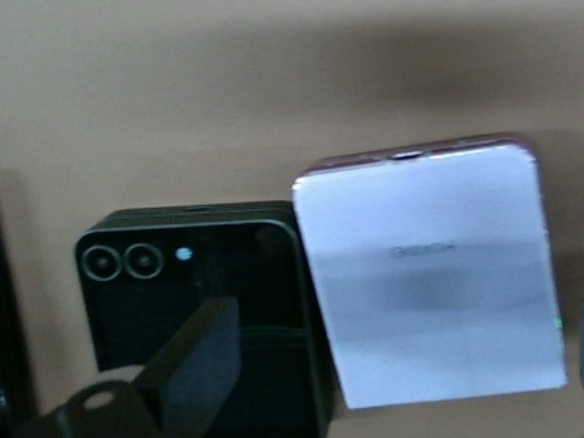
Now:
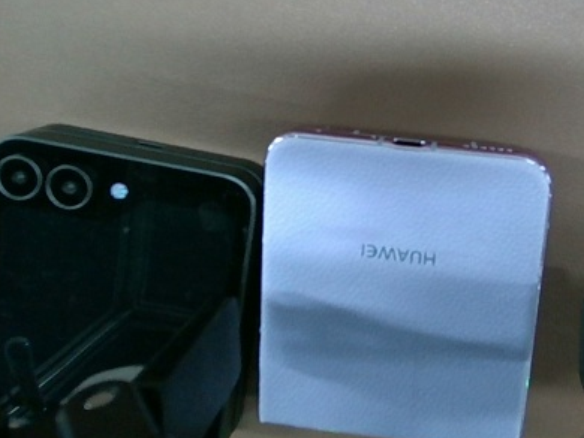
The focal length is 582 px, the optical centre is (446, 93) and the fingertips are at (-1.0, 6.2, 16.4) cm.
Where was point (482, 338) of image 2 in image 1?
[510, 301]
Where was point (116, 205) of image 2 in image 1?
[185, 265]
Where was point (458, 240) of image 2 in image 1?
[469, 226]
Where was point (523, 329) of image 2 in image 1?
[543, 287]
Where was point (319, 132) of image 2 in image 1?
[332, 165]
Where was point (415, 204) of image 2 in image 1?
[424, 205]
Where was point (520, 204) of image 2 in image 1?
[511, 184]
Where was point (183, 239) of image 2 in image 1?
[246, 279]
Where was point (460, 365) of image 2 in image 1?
[497, 326]
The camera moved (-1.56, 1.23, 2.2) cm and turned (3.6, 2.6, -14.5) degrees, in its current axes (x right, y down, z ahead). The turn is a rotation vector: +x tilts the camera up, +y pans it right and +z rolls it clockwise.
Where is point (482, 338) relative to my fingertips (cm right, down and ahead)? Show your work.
In image 1: (510, 301)
Lens distortion: small
With the camera's turn undone = (510, 301) rotated by (-3.6, -2.6, 14.5) degrees = (425, 349)
Parallax in x = 425 - 482 = -57 px
Pixels from centre = 425 - 446 = -21 px
Depth = (focal length * move right - pixels from centre * move ahead) / parallax = (582 * (-1.56) - (-21) * 2.2) / (-57) = (-907.92 - (-46.2)) / (-57) = -861.72 / (-57) = 15.1 cm
Right of the camera = (x - centre x) * depth / focal length = (482 - 446) * 15.1 / 582 = 0.9 cm
Down from the camera = (y - centre y) * depth / focal length = (338 - 93) * 15.1 / 582 = 6.4 cm
From the fingertips = (right, down, depth) - fingertips = (0.9, 6.4, 15.1) - (-1.0, 6.2, 16.4) = (1.9, 0.2, -1.3) cm
Between the fingers? yes
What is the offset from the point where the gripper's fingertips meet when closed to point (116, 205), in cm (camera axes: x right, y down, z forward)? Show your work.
In image 1: (185, 265)
Lens distortion: small
With the camera's turn undone = (185, 265) rotated by (-3.6, -2.6, 14.5) degrees = (107, 232)
Parallax in y = 232 - 205 = 27 px
Pixels from centre = 232 - 93 = 139 px
Depth = (focal length * move down - pixels from centre * move ahead) / parallax = (582 * 1.23 - 139 * 2.2) / 27 = (715.86 - 305.8) / 27 = 410.06 / 27 = 15.2 cm
Right of the camera = (x - centre x) * depth / focal length = (116 - 446) * 15.2 / 582 = -8.6 cm
Down from the camera = (y - centre y) * depth / focal length = (205 - 93) * 15.2 / 582 = 2.9 cm
From the fingertips = (right, down, depth) - fingertips = (-8.6, 2.9, 15.2) - (-1.0, 6.2, 16.4) = (-7.6, -3.3, -1.2) cm
Between the fingers? no
